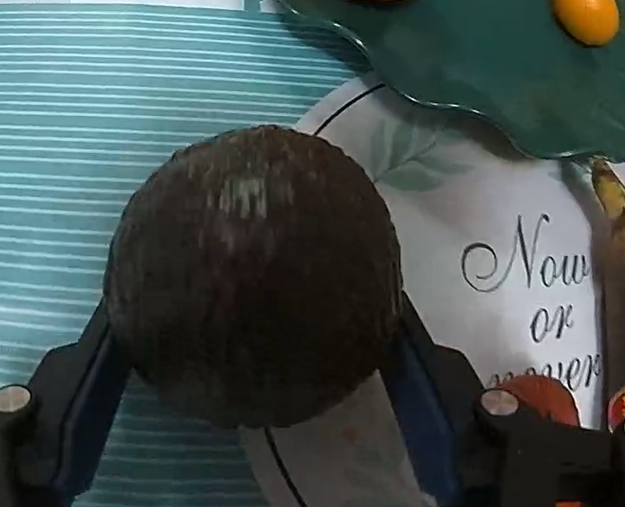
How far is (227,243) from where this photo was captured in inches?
3.17

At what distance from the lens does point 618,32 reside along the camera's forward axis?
0.217 metres

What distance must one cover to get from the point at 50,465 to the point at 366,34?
0.157m

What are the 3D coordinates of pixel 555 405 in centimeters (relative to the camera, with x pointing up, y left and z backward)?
(-4.2, -6.5, -12.2)

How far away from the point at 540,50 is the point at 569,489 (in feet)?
0.617

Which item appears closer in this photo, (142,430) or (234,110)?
(142,430)

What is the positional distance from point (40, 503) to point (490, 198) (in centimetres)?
15.8

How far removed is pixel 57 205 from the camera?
13.1 cm

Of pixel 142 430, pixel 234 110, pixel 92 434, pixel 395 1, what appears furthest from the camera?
pixel 395 1

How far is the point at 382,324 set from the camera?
9.6 centimetres

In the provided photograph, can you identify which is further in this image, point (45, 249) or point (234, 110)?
point (234, 110)

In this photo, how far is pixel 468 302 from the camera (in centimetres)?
15.5

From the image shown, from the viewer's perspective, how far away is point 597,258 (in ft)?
0.574

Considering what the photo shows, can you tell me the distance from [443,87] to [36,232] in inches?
5.35

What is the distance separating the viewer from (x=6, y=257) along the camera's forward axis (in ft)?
0.402

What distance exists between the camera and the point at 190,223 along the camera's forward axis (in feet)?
0.266

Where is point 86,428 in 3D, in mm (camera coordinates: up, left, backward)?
(-32, 38, -78)
